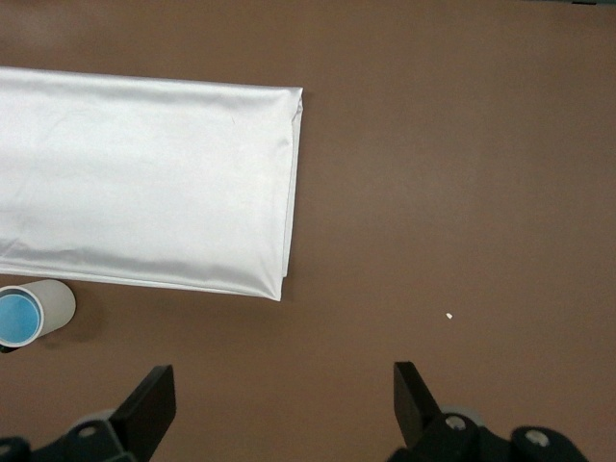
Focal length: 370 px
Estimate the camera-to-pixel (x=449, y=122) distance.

23.9 in.

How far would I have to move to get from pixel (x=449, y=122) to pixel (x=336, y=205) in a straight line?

9.0 in.

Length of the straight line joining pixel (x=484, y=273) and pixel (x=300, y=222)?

12.5 in.

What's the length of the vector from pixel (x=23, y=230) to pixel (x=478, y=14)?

33.2 in.

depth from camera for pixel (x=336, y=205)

24.4 in.

